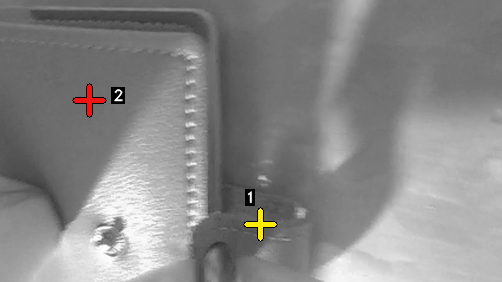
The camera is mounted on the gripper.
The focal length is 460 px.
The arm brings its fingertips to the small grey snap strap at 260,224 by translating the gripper 9 mm right, 9 mm up and 7 mm forward.
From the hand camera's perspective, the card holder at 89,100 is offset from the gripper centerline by 29 mm up.
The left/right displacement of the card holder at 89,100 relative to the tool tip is 29 mm left.
